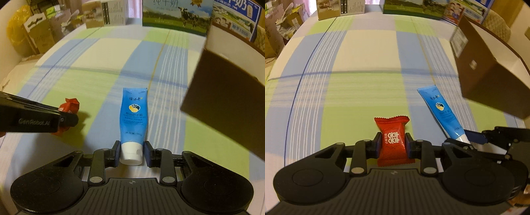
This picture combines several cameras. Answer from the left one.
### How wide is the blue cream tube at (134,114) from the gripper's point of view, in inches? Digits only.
1.5

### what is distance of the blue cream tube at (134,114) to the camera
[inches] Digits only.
6.6

